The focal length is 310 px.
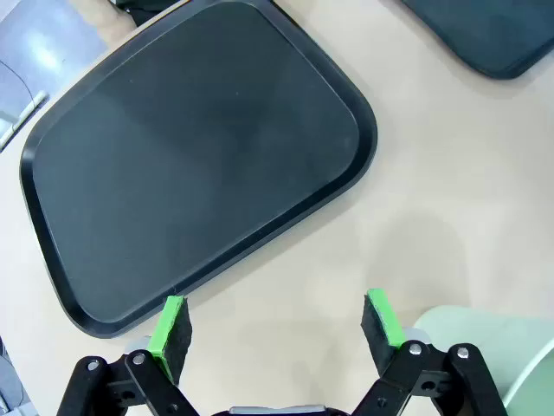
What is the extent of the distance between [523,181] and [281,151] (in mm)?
237

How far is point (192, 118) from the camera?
0.894ft

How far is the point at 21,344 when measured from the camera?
0.872 ft

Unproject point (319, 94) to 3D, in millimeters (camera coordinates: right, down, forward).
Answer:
(39, -105, 263)

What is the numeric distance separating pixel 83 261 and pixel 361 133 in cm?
28.6

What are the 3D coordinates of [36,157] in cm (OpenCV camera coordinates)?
(-28.3, -6.6, 29.0)

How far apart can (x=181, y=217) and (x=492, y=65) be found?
35.0 cm

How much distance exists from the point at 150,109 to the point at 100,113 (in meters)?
0.06

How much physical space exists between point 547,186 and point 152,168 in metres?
0.39

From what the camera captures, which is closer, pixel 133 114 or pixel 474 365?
pixel 474 365

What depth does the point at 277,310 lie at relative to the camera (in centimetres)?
24.5

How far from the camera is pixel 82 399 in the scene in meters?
0.07

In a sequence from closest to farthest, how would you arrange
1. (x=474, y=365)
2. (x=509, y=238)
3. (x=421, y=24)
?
1. (x=474, y=365)
2. (x=509, y=238)
3. (x=421, y=24)

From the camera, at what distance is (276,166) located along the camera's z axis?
258mm

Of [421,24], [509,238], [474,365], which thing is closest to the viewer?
[474,365]

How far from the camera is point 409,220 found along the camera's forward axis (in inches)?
9.60

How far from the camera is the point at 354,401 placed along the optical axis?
22.8 centimetres

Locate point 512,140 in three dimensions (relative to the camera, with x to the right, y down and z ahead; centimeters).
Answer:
(23.4, -7.1, 24.2)

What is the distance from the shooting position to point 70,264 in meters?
0.27

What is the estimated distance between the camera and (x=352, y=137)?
0.26 m

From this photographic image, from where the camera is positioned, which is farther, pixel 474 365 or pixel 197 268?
pixel 197 268

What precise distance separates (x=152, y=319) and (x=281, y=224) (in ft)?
0.47

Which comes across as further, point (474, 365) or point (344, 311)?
point (344, 311)
